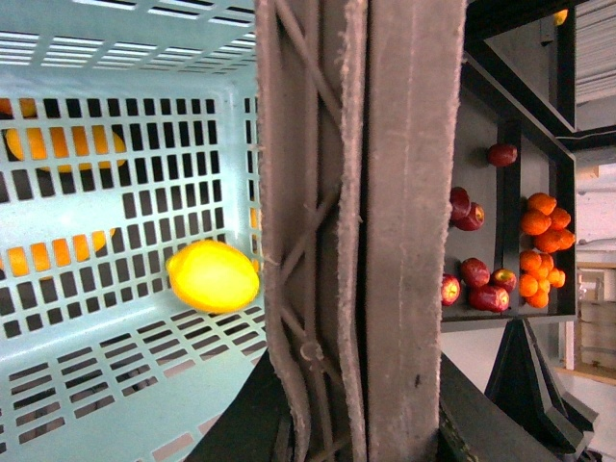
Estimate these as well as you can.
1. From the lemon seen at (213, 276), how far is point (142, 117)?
14.3 centimeters
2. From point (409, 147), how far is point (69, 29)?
20.1 centimeters
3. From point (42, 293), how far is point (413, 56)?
32.6 centimeters
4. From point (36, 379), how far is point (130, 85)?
22.8 centimeters
